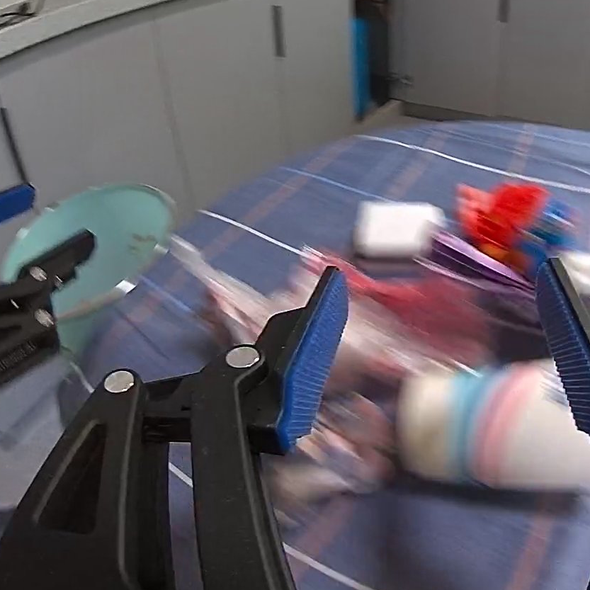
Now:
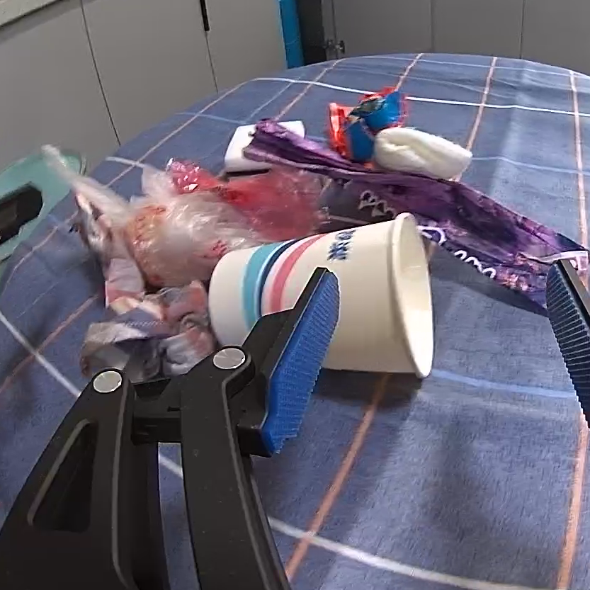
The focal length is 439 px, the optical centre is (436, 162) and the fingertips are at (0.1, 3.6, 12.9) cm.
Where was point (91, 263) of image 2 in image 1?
[211, 349]
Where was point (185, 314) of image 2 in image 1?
[372, 443]
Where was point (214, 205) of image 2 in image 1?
[367, 307]
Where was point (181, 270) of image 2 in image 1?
[351, 386]
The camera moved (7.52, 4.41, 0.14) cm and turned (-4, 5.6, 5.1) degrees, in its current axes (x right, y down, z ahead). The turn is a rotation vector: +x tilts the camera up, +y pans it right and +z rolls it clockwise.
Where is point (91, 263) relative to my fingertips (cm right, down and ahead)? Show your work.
Same point in image 1: (211, 349)
Lens distortion: too large to triangulate
Depth by eye ~ 21.5 cm
Right of the camera ~ -22.6 cm
Down from the camera ~ 6.6 cm
Offset = (right, down, depth) - fingertips = (-22.6, 6.6, 21.5) - (0.1, 3.6, 12.9) = (-22.7, 3.0, 8.6) cm
Between the fingers? no
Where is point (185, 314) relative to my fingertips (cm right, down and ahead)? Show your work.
Same point in image 1: (372, 443)
Lens distortion: too large to triangulate
Depth by eye ~ 16.0 cm
Right of the camera ~ -11.0 cm
Down from the camera ~ 6.6 cm
Offset = (right, down, depth) - fingertips = (-11.0, 6.6, 16.0) - (0.1, 3.6, 12.9) = (-11.1, 3.0, 3.1) cm
Between the fingers? no
